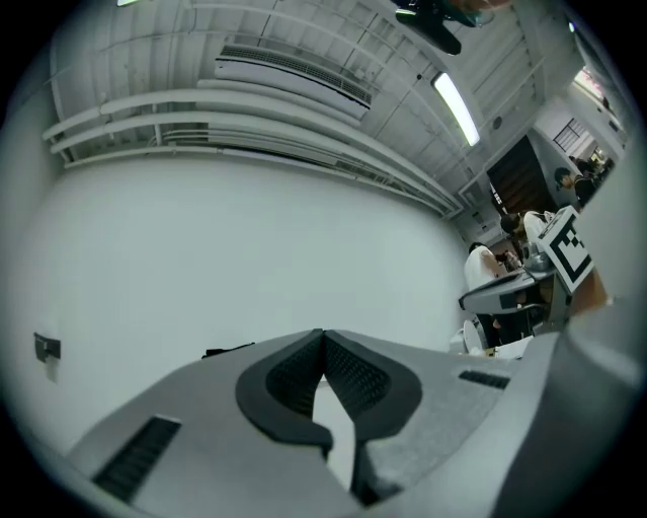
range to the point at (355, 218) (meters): 1.35
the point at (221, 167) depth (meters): 0.97
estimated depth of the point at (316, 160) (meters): 1.40
